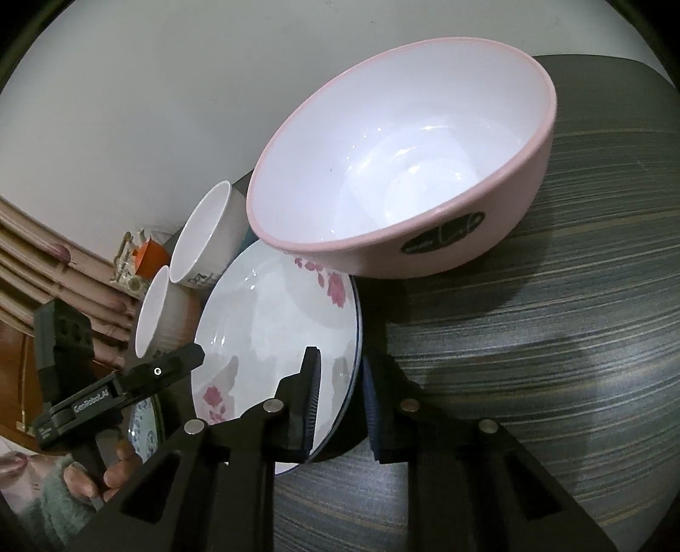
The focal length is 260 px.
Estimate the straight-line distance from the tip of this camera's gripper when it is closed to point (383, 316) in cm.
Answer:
3.5

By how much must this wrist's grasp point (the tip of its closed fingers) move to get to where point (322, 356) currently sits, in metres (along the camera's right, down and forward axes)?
(-0.011, 0.005, 0.022)

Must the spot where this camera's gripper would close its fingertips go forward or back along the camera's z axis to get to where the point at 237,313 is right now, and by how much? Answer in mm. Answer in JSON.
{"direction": "forward", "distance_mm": 81}

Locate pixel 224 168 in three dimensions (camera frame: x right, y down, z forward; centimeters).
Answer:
(-18.8, -19.1, 36.8)

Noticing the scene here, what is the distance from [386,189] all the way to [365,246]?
10.8 cm

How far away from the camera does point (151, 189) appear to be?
0.41 meters

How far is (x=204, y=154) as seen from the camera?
0.34 metres

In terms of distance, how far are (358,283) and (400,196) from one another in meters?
0.06

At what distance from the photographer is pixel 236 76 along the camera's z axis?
0.22m

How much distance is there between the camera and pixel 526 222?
114 millimetres

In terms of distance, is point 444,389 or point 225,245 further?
point 225,245

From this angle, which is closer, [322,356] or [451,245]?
[451,245]

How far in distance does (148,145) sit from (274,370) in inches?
16.97

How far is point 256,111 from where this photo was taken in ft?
0.90

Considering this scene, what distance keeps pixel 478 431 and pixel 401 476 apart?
0.07 metres

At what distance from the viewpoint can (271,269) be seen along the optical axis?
202 millimetres

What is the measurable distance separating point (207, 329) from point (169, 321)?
2.06 inches

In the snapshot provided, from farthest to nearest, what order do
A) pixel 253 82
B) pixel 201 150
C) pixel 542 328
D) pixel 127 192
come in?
pixel 127 192, pixel 201 150, pixel 253 82, pixel 542 328

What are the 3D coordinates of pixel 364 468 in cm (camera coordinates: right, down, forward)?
(1.4, 9.9, 11.6)

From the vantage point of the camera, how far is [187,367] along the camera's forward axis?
15.7 centimetres

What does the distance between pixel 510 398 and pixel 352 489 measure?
0.10 metres

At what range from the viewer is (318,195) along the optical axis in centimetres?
15.3

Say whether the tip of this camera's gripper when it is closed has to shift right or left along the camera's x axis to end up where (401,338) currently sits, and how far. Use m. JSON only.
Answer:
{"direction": "right", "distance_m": 0.032}

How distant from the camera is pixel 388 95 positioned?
136mm

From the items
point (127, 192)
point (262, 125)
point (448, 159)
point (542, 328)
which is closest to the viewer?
point (542, 328)

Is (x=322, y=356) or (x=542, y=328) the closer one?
(x=542, y=328)

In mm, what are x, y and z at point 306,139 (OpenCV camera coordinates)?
(-21, -93, 147)
